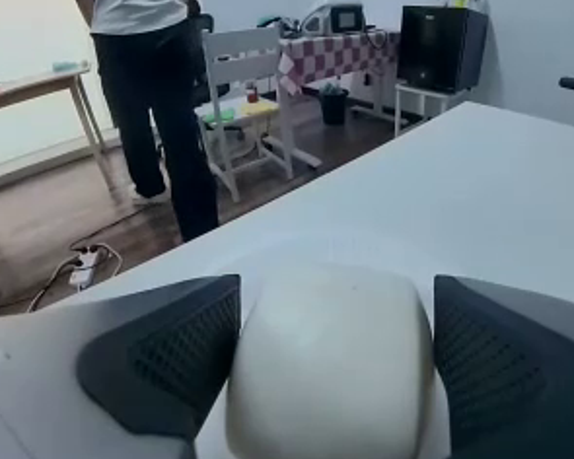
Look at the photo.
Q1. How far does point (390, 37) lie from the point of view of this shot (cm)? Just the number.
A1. 148.9

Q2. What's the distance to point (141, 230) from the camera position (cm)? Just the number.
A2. 152.1

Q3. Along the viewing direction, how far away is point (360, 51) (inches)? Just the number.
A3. 55.9

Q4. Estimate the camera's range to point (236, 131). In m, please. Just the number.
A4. 2.371

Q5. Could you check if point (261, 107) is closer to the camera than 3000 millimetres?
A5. yes

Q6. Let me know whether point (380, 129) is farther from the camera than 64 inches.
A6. yes

